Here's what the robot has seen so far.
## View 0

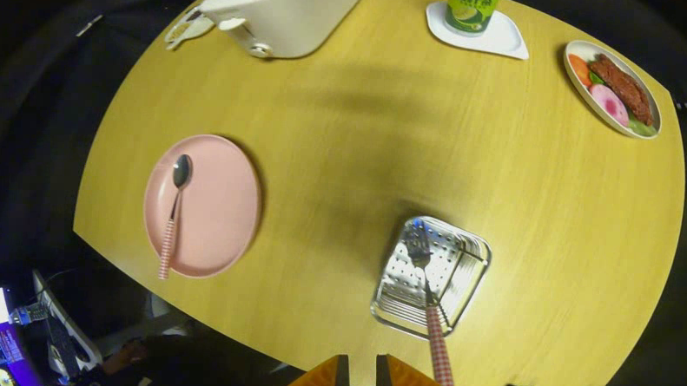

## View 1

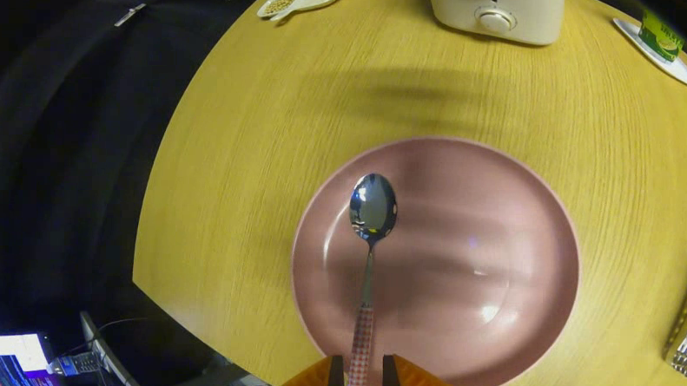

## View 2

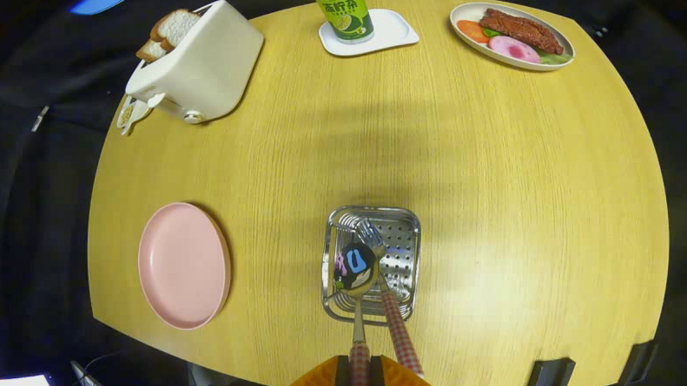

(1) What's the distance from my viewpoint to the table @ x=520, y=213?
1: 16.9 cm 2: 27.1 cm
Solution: 2
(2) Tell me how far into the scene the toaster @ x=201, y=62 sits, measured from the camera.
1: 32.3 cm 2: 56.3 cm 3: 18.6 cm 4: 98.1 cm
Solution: 1
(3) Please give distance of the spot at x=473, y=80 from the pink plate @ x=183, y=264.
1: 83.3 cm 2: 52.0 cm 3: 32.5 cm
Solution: 2
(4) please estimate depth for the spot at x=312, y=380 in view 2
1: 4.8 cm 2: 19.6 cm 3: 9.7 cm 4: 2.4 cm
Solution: 3
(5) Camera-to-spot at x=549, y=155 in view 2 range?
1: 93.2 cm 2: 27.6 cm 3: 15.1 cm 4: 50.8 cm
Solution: 2
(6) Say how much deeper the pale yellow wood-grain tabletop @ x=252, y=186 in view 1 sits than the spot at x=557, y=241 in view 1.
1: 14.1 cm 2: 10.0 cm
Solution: 1
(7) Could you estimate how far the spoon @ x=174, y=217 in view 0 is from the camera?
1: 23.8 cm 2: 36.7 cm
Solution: 2
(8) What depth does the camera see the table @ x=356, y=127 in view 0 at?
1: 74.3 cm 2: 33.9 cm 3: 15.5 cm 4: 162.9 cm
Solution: 2
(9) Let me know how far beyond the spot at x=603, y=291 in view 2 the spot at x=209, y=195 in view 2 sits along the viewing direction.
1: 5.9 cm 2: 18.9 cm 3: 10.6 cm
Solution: 2
